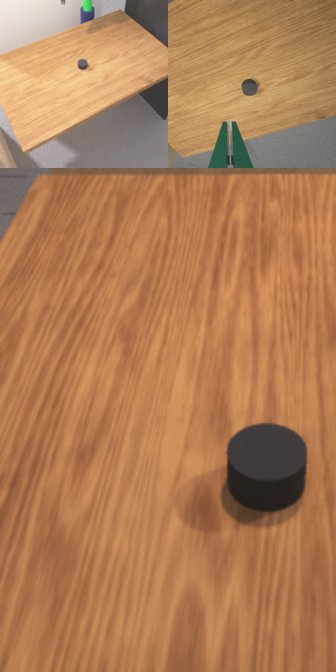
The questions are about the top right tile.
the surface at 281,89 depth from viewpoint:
0.462 m
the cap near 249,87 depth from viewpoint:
0.402 m
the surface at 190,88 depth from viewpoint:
0.399 m
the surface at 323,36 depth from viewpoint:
0.395 m
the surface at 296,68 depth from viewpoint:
0.429 m
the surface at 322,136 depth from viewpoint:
1.626 m
